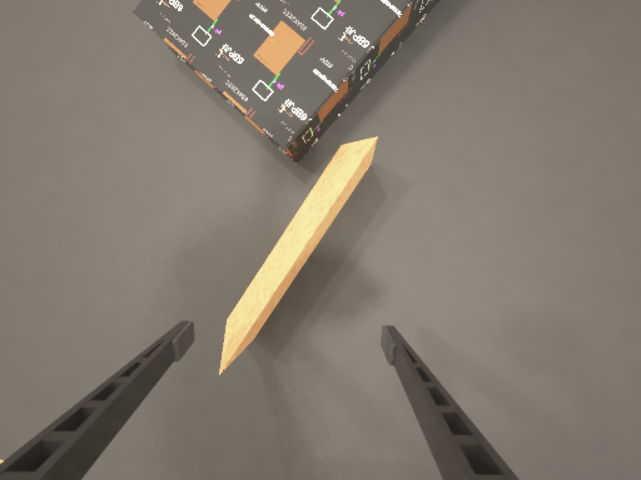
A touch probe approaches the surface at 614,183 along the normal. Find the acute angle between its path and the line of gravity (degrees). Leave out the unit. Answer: 0
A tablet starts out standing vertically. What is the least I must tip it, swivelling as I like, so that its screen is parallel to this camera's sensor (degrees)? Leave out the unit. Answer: 83
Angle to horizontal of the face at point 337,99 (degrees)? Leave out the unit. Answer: 89
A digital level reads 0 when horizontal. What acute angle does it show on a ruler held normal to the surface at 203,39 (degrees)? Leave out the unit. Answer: 90
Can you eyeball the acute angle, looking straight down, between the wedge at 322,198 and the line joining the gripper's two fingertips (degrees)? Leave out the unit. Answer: 58
